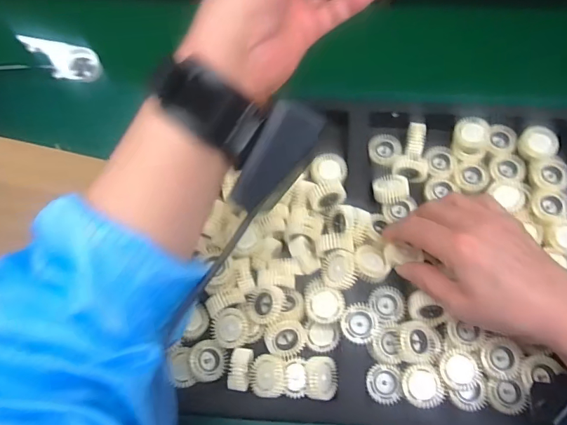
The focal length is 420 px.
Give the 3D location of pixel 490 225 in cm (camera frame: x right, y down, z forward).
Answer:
(14.3, 0.9, 28.3)

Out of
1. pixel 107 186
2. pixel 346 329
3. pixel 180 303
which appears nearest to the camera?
pixel 107 186

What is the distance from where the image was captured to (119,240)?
0.22m

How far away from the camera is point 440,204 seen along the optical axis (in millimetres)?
326

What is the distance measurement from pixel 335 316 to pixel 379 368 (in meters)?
0.06

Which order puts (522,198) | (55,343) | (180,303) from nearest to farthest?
(55,343) < (180,303) < (522,198)

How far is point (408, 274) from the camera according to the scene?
0.33 m

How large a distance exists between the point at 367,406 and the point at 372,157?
0.743 feet

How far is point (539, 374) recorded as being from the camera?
31.0cm

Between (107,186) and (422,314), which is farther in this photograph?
(422,314)

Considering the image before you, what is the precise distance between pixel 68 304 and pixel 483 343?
0.29 meters

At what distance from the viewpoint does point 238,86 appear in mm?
233

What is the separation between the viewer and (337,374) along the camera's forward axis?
33.0cm

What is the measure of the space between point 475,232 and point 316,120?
0.14 meters

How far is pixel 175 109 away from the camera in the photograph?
22.3 centimetres

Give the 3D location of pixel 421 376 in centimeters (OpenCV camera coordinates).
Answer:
(10.7, 12.7, 31.6)

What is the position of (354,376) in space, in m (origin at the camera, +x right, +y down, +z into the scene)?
(0.056, 0.130, 0.325)

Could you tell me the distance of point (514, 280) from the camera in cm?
26.5

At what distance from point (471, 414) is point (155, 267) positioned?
259 millimetres

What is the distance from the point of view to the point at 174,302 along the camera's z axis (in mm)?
244

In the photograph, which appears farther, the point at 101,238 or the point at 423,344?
the point at 423,344

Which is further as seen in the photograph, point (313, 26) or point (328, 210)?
point (328, 210)

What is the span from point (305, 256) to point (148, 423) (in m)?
0.18
